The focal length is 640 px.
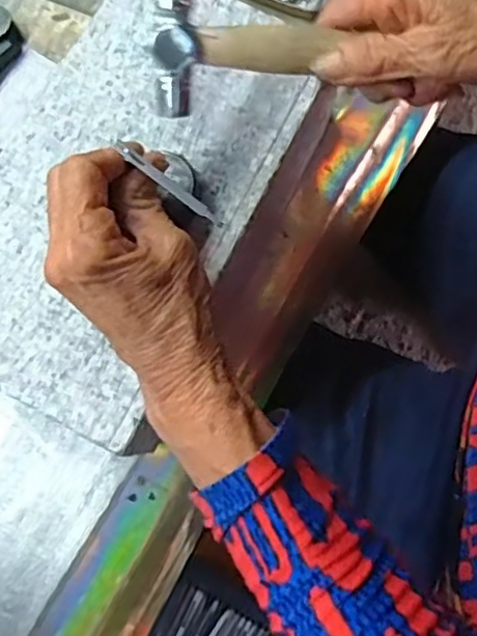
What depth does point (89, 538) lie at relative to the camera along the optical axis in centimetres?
41.0

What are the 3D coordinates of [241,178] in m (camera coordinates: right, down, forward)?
(0.002, -0.077, 0.344)

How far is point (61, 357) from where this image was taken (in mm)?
343

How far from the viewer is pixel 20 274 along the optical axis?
1.154 feet

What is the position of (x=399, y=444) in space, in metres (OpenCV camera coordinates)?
(0.113, 0.084, 0.454)

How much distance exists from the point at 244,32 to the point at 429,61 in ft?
0.296

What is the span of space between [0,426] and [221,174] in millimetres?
204

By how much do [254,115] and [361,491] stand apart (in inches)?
9.86

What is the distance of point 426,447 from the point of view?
1.482ft

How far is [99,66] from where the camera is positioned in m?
0.364

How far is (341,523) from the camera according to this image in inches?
11.67

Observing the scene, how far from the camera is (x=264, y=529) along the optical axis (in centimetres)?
28.7

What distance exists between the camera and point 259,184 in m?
0.344

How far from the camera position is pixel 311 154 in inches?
16.45

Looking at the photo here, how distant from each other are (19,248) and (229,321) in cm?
19.8

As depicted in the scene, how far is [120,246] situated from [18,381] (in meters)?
0.107

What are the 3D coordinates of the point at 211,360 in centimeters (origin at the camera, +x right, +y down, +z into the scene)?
(-1.1, 1.6, 29.4)

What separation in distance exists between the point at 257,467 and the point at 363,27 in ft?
0.681
